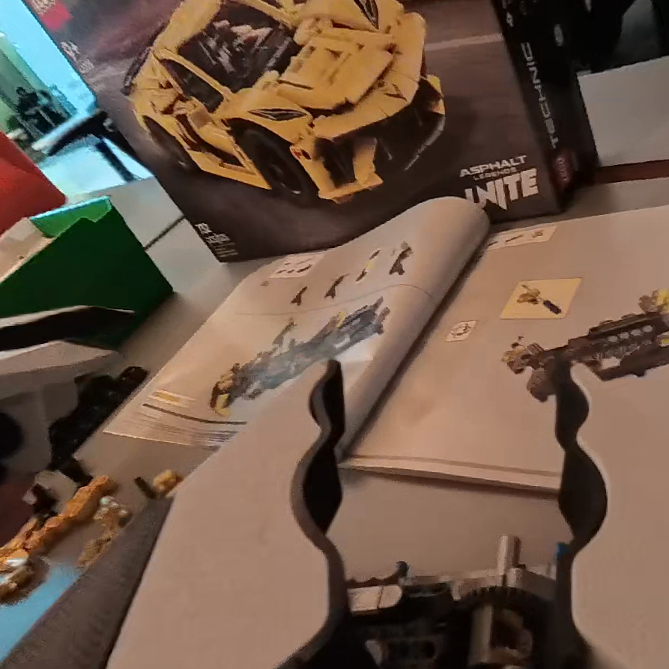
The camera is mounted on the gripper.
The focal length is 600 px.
What is the depth value of pixel (610, 553)? Answer: I'd estimate 7.3 centimeters.
Estimate depth: the set box at pixel (330, 22). Answer: It's 39.4 centimeters away.
What's the depth to pixel (261, 607)? Answer: 7.4 centimeters, roughly.
